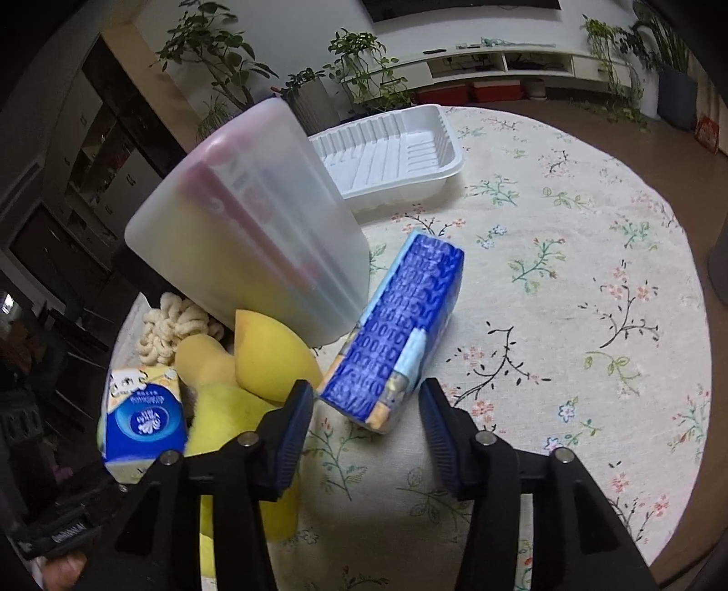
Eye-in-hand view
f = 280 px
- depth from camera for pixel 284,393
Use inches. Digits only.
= 5.1
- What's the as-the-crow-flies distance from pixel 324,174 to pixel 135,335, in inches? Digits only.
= 14.2
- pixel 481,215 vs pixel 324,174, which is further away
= pixel 481,215
